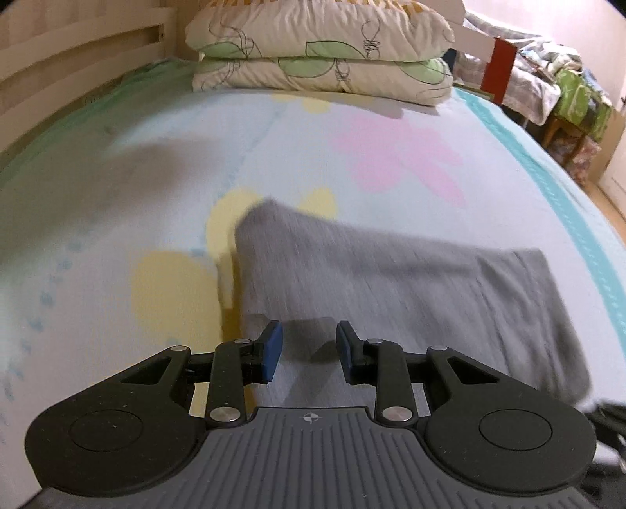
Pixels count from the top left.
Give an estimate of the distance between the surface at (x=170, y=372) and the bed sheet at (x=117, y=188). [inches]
about 12.7 inches

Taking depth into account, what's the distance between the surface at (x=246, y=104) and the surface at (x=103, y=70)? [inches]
about 20.3 inches

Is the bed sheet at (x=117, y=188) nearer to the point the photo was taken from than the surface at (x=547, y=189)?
yes

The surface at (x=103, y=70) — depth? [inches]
about 21.3 inches

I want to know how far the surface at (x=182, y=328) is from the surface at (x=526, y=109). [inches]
about 68.8 inches

